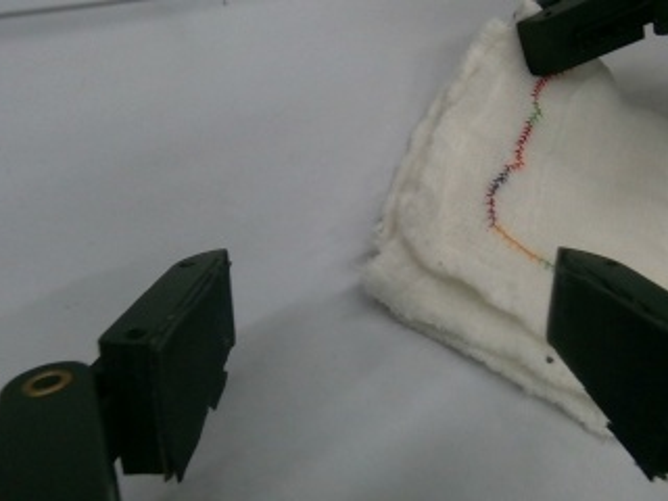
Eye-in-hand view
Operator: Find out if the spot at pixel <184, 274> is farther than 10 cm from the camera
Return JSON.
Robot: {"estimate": false}
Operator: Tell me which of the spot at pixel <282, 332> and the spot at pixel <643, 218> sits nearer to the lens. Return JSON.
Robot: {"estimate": "spot at pixel <282, 332>"}
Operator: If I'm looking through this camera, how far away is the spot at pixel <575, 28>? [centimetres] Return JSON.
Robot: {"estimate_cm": 16.2}
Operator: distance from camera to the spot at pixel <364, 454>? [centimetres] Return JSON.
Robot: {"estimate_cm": 11.6}
